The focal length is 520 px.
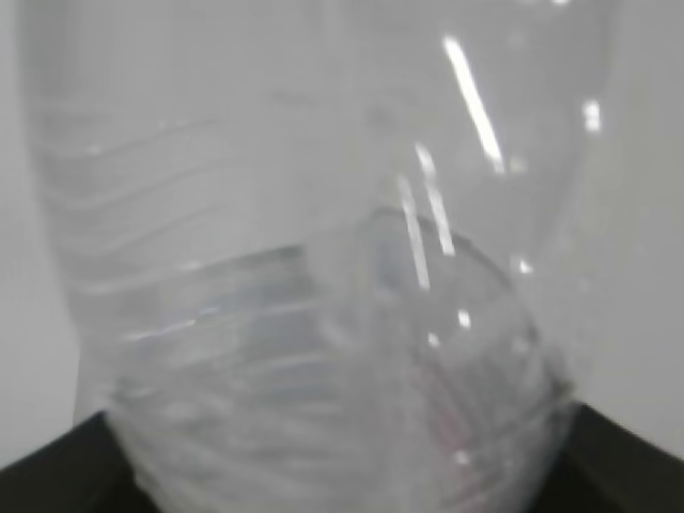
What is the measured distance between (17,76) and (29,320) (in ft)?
0.57

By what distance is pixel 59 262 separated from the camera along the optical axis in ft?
1.24

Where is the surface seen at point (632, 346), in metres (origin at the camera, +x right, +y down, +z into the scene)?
(0.174, 0.066, 0.319)

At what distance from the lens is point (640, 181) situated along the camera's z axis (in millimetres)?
328

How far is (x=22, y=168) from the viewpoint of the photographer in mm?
378

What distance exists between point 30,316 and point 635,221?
402 millimetres

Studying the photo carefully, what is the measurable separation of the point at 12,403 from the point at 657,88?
0.45 metres

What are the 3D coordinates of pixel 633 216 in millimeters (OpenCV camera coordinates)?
(178, -13, 326)

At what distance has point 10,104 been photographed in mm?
373

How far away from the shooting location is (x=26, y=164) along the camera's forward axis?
1.250 ft

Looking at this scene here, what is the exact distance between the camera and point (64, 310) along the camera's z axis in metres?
0.40

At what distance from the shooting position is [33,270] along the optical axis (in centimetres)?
37.4

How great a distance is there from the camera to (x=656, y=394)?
0.31 metres

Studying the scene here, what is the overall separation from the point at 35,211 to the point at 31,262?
0.04m
